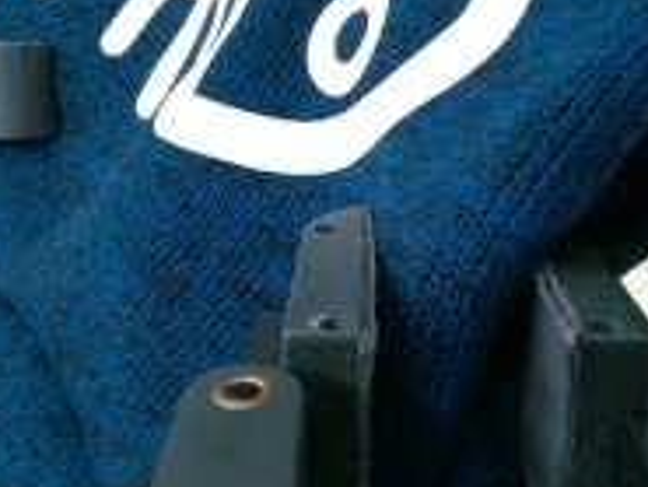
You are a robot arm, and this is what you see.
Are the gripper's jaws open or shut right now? The jaws look open, with a clear gap between them.
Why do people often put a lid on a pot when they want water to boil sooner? A lid keeps heat and steam from escaping, so the water warms up faster.
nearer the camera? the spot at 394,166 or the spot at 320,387 the spot at 320,387
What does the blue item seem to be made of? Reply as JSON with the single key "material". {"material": "knitted fabric"}
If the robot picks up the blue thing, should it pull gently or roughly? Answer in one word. Gently
